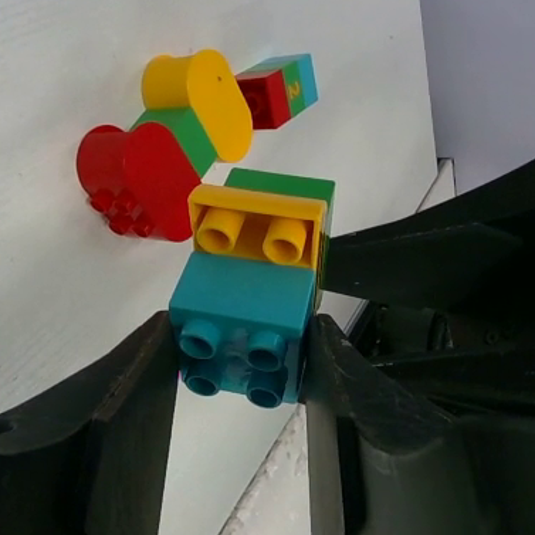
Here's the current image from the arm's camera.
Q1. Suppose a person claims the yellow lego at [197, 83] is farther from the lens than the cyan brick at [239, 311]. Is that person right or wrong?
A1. Right.

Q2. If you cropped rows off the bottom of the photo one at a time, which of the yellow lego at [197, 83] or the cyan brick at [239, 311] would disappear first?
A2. The cyan brick.

